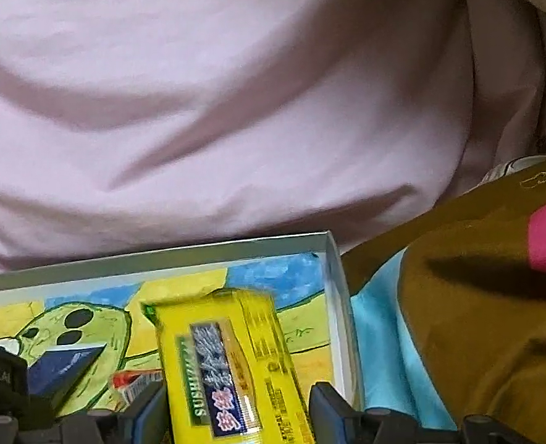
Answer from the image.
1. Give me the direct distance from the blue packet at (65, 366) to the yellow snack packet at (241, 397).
16.9 centimetres
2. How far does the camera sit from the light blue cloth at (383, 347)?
19.2 centimetres
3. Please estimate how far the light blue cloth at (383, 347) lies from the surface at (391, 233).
12.1 centimetres
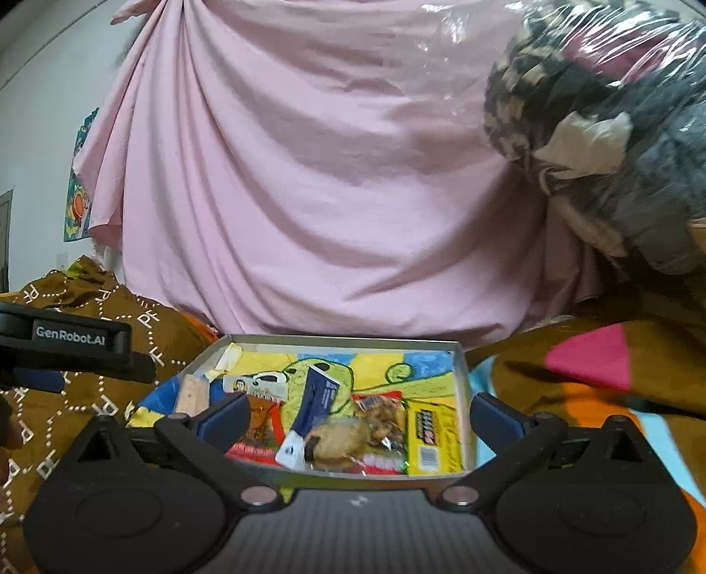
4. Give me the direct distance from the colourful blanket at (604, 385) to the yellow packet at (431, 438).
17.3 centimetres
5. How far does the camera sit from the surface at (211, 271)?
52.9 centimetres
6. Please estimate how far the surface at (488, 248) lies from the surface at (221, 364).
44.2 centimetres
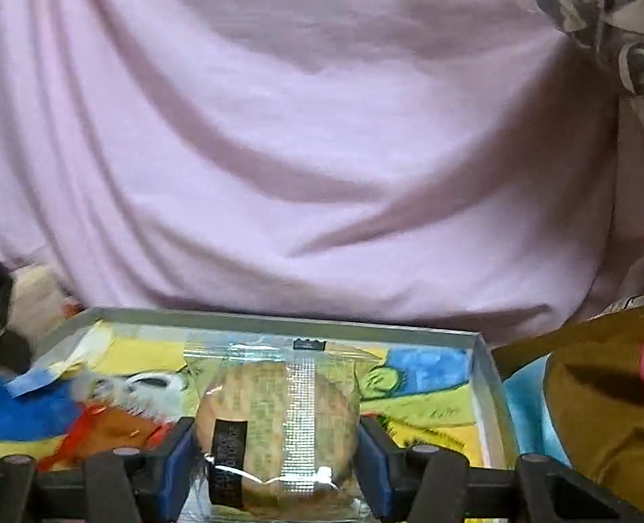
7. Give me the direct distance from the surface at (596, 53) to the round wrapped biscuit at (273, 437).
36.3 centimetres
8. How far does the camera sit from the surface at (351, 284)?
42.1 centimetres
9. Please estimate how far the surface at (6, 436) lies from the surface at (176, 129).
32.6 centimetres
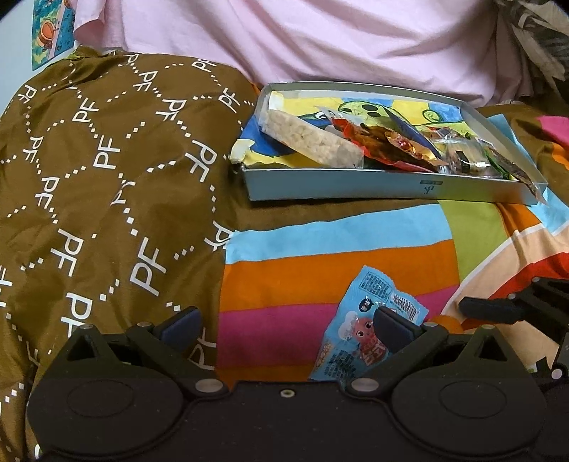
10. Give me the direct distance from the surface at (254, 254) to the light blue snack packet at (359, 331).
10.1 centimetres
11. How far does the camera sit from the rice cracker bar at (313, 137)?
22.1 centimetres
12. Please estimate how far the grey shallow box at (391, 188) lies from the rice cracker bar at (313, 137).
8.3 centimetres
